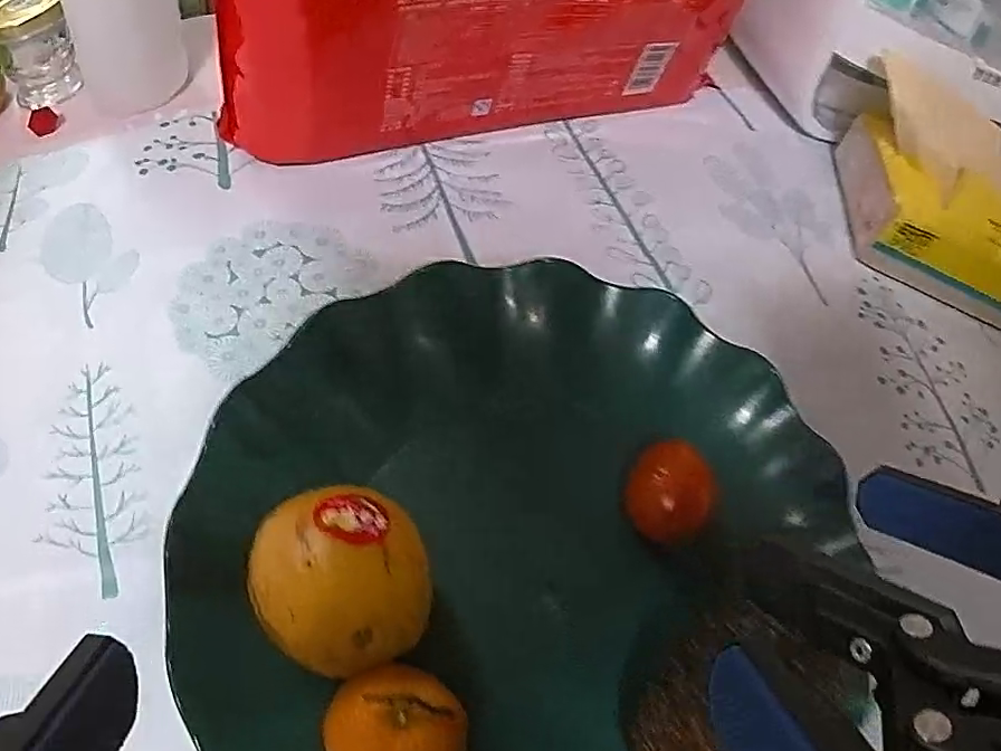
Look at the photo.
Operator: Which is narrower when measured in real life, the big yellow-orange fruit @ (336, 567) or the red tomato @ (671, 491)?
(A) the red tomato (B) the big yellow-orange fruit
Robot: A
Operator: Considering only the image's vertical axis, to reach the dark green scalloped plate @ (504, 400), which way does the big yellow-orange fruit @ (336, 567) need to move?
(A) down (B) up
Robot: B
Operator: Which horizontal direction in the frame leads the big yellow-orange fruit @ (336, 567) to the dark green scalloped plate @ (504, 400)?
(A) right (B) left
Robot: A
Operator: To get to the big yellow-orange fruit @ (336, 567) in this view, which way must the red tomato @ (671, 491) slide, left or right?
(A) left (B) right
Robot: A
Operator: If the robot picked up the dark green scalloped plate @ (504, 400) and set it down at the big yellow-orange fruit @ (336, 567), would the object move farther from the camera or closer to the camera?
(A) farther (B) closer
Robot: B
